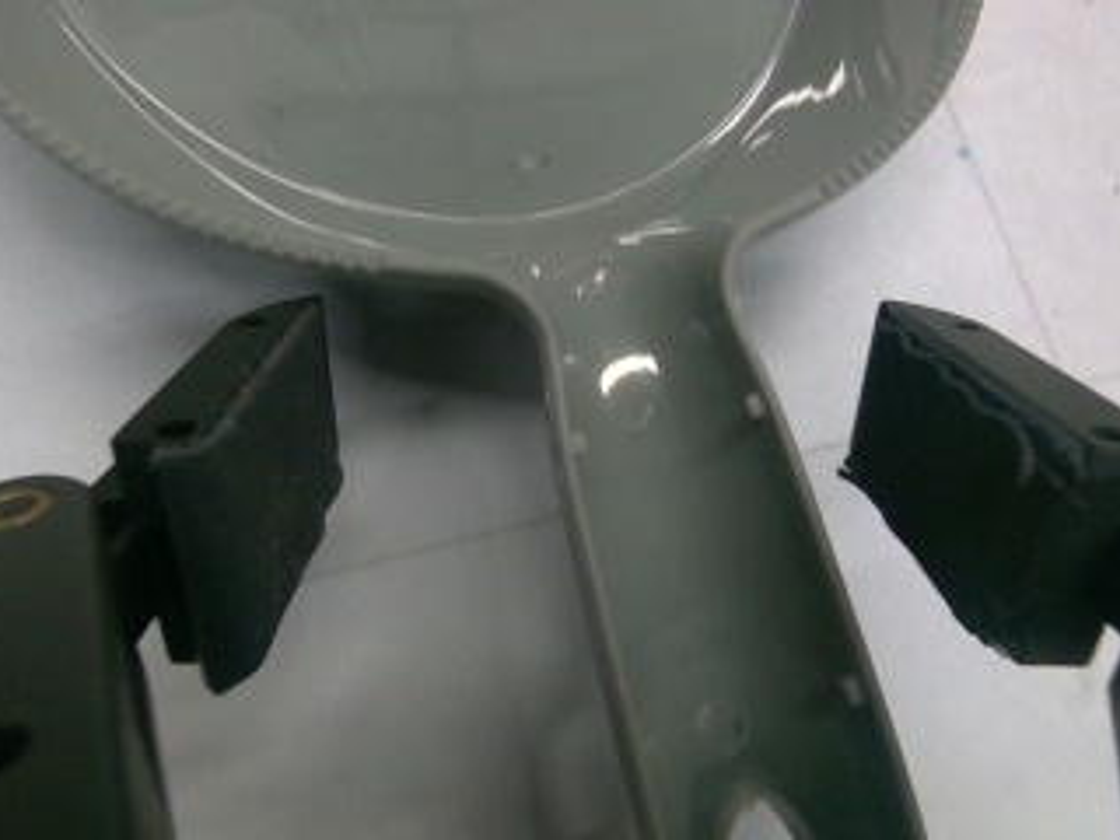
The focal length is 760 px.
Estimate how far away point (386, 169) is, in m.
0.12
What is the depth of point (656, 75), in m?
0.14
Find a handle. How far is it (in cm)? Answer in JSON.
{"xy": [743, 691], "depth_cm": 8.4}
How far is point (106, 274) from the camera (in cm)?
12.1
